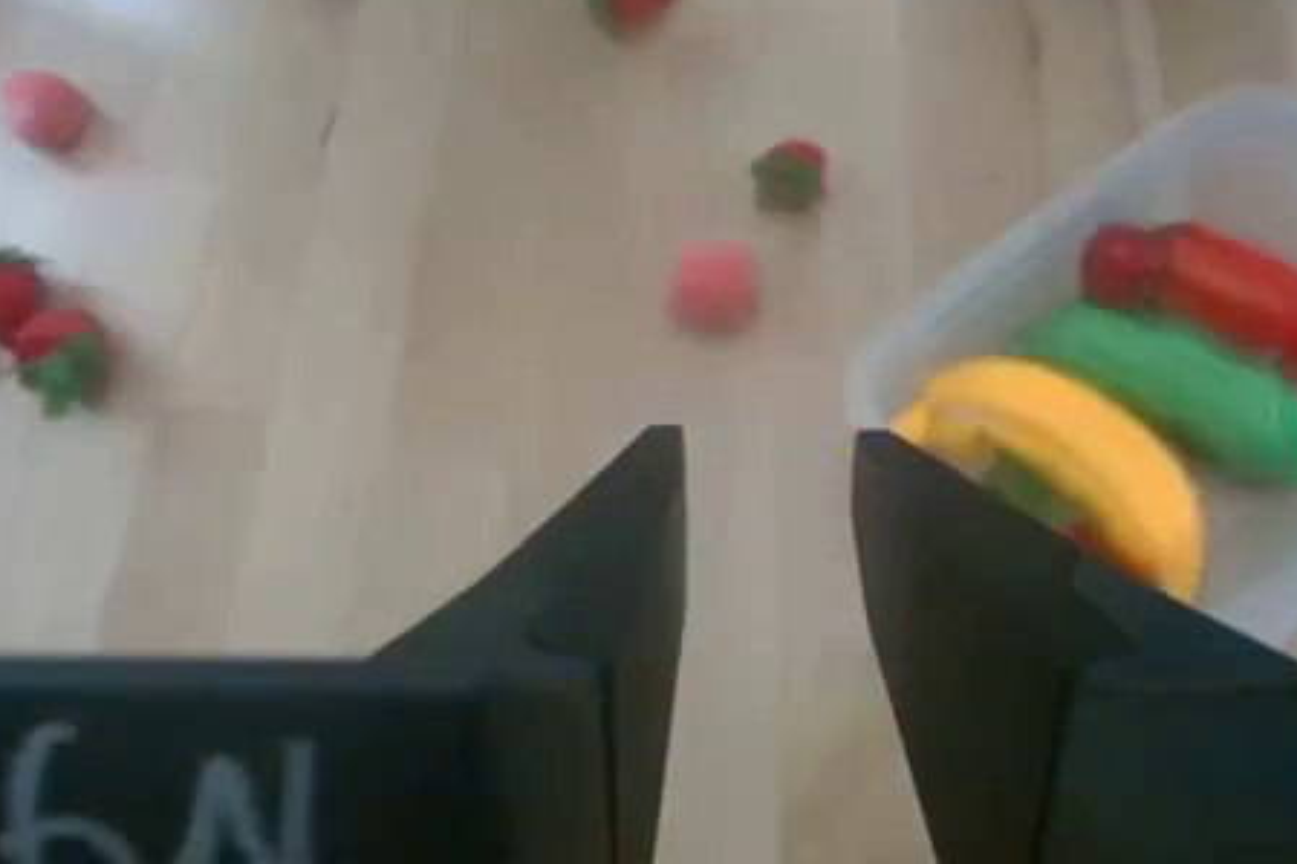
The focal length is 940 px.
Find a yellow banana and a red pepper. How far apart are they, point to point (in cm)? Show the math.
Yellow banana: at (1064, 466), depth ≈ 26.8 cm
Red pepper: at (1237, 284), depth ≈ 28.6 cm
Offset across the image ≈ 8.2 cm
Depth offset = 28.6 - 26.8 = 1.8 cm
Total distance = sqrt(offset across the image^2 + depth offset^2) = sqrt(8.2^2 + 1.8^2) = 8.4 cm
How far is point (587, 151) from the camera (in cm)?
37.4
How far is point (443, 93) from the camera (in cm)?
39.7
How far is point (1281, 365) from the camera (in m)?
0.284
